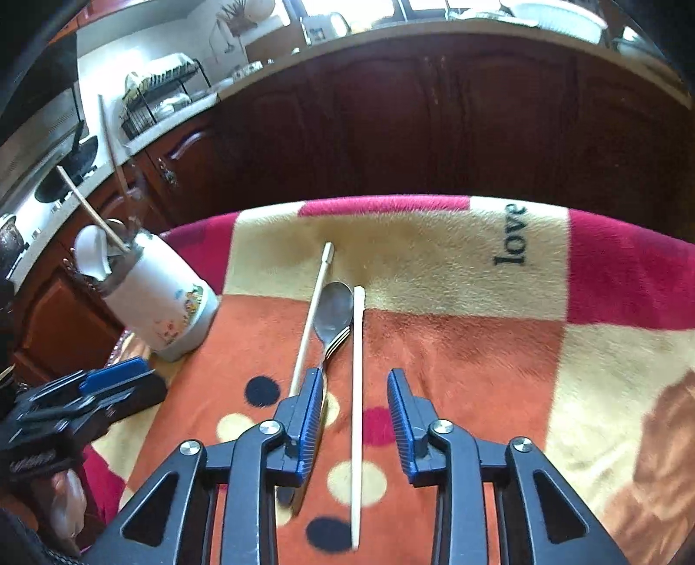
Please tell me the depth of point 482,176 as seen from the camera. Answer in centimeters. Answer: 72.2 centimeters
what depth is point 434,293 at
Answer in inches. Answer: 7.8 inches
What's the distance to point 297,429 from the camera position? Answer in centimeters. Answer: 8.1 centimeters
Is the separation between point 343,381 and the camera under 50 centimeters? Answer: Yes
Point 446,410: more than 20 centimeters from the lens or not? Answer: No
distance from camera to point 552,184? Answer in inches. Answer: 24.0 inches
